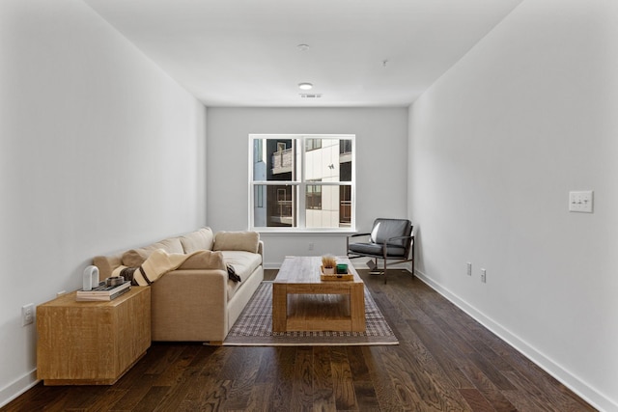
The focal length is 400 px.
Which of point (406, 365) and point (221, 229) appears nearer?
point (406, 365)

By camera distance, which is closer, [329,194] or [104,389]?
[104,389]

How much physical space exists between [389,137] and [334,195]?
4.15 feet

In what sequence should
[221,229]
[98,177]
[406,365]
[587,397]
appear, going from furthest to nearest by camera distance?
[221,229]
[98,177]
[406,365]
[587,397]

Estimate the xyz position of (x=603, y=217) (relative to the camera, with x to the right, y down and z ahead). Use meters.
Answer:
(1.58, 0.06, 2.13)

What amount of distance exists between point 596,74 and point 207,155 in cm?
515

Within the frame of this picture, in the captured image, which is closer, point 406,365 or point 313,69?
point 406,365

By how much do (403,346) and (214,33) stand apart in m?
3.00

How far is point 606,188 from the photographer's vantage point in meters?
2.11

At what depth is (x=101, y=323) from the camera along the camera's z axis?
2.31 m

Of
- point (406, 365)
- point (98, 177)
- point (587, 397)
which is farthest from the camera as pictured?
point (98, 177)

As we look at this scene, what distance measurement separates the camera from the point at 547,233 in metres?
2.62

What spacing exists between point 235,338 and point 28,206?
1.69 metres

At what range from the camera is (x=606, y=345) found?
210cm

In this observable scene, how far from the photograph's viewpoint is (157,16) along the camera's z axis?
3121 mm

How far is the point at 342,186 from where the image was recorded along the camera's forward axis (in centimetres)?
643

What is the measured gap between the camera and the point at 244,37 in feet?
11.5

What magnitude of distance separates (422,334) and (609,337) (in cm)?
138

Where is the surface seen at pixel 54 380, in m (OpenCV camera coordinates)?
(-1.50, 1.03, 2.34)

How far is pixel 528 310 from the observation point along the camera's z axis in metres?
2.83

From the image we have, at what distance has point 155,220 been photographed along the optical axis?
4238mm

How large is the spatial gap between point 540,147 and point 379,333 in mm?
1832

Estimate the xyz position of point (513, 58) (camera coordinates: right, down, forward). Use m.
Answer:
(1.57, -1.13, 3.04)
